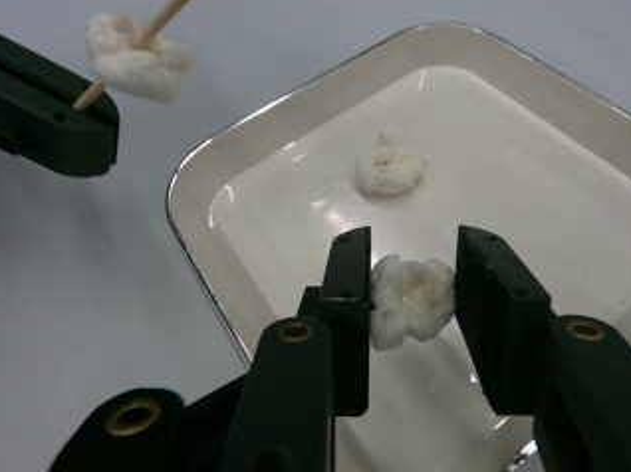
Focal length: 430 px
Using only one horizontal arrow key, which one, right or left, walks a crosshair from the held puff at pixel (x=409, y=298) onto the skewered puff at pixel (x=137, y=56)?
left
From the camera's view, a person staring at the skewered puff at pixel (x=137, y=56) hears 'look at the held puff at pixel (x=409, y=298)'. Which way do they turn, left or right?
right
